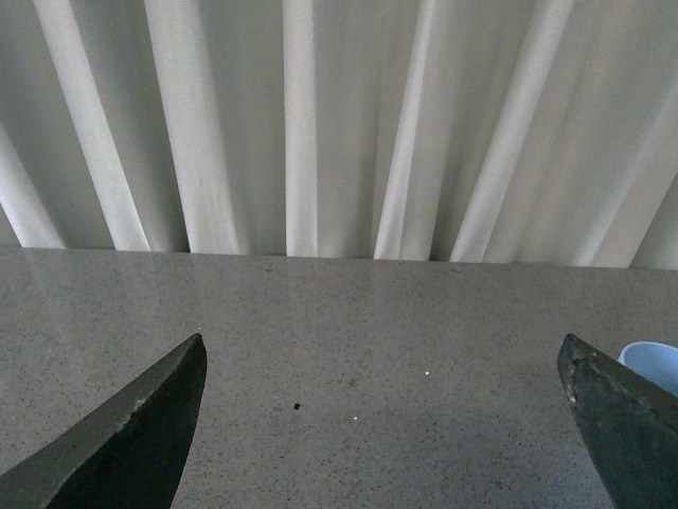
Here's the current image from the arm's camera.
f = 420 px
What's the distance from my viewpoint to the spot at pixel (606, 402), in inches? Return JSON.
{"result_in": 3.3}
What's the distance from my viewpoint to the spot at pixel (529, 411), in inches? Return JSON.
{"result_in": 16.7}
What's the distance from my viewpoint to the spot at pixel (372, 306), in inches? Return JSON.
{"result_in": 22.2}
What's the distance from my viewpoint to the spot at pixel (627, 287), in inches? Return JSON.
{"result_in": 24.2}
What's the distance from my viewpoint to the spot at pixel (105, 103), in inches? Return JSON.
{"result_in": 20.5}
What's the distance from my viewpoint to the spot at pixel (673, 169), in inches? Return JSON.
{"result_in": 21.8}
